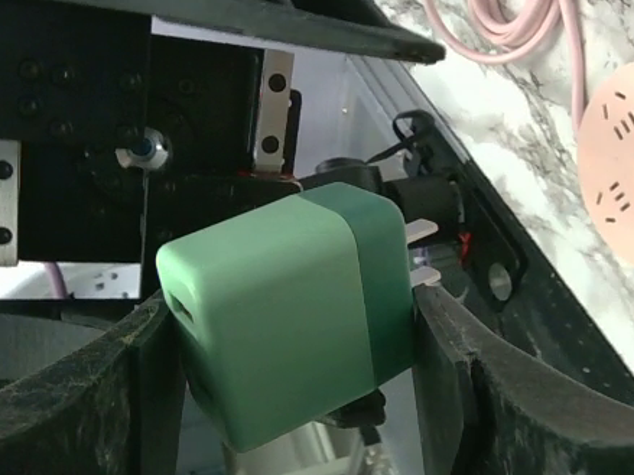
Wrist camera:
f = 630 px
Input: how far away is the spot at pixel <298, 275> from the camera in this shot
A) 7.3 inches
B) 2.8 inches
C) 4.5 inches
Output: C
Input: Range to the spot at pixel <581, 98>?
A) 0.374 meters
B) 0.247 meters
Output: A
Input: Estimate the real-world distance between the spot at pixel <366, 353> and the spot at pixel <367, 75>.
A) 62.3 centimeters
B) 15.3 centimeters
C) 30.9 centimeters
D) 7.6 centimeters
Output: A
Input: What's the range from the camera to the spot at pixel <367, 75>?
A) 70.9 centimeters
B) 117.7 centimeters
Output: A
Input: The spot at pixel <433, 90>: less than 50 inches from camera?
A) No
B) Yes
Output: B
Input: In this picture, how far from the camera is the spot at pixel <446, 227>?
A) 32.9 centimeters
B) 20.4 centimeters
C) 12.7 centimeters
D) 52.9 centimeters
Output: D
